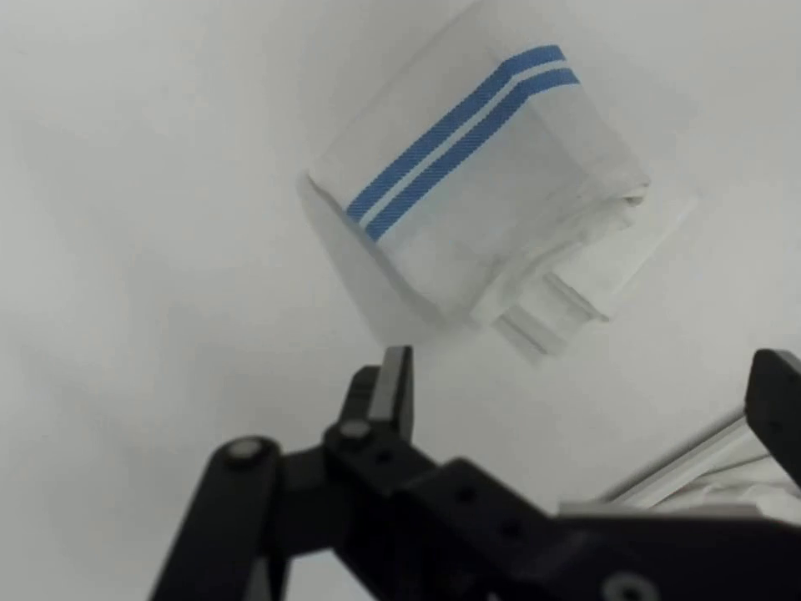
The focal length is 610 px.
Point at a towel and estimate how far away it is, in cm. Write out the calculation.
Location: (486, 201)
Edge pixels: (402, 71), (562, 260)
Size in pixels = √((562 - 402)² + (260 - 71)²) = 248 px
Real size ≈ 13.8 cm
Distance = focal length × real size / size in pixels = 610 × 13.8 / 248 = 33.9 cm
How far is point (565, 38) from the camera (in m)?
0.358
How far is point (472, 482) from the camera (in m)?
0.093
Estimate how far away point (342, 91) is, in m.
0.339
